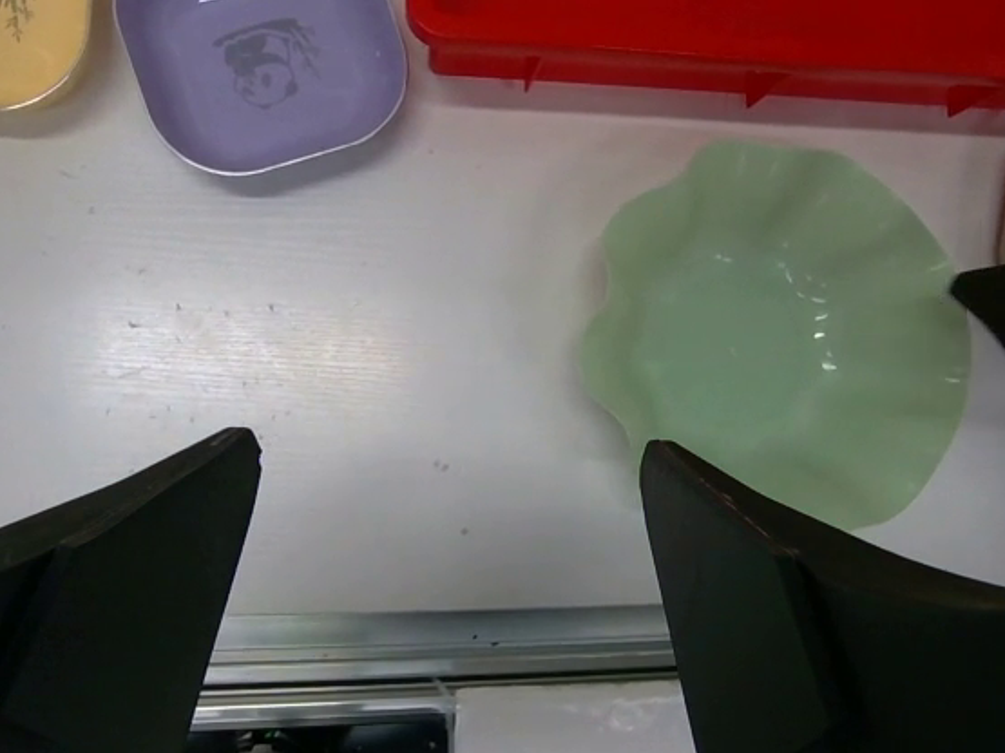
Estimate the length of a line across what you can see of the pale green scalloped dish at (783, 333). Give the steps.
True size ~ 21.8 cm
Edge pixels: (606, 255), (966, 387)
Apparent size = sqrt((966 - 606)**2 + (387 - 255)**2) = 383 px
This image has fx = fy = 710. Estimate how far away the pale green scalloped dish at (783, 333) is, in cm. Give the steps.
Distance from the camera = focal length * true size / apparent size = 710 * 21.8 / 383 = 40.4 cm
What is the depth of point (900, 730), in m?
0.061
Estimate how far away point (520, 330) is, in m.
0.424
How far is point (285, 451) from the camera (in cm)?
40.1
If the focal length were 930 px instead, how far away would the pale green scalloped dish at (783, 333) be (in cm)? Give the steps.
Distance from the camera = focal length * true size / apparent size = 930 * 21.8 / 383 = 52.9 cm
